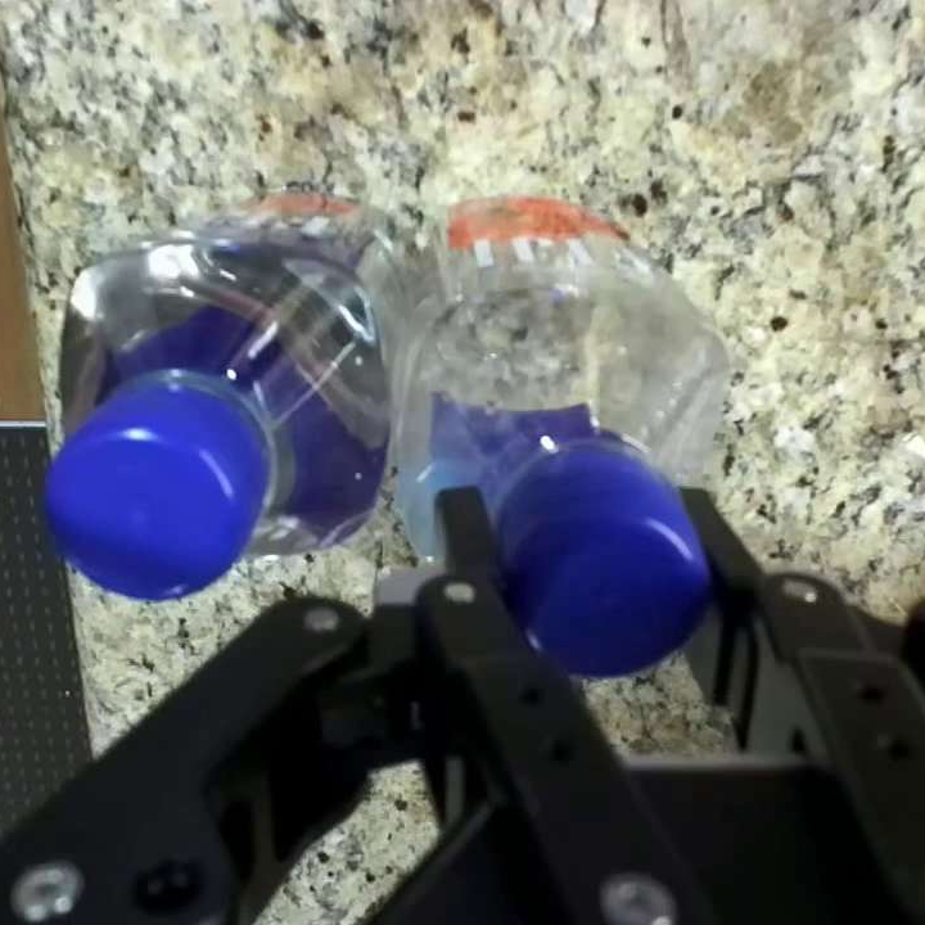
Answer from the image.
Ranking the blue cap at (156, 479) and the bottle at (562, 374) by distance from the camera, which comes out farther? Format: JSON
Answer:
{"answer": "bottle"}
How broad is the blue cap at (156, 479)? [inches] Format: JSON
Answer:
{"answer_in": 1.2}
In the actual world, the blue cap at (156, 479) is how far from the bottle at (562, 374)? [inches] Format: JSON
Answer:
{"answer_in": 2.8}
